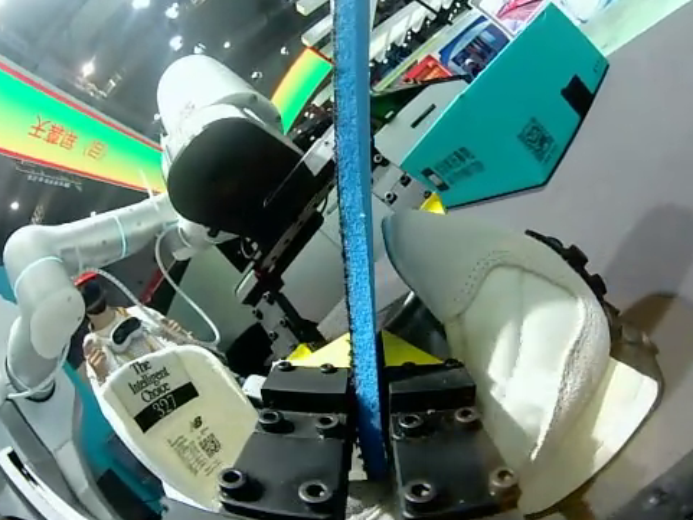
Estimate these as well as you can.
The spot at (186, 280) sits 9 feet from the camera.
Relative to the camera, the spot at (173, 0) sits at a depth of 11 feet.
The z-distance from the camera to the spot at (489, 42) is 18 feet.
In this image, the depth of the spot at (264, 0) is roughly 15 feet.
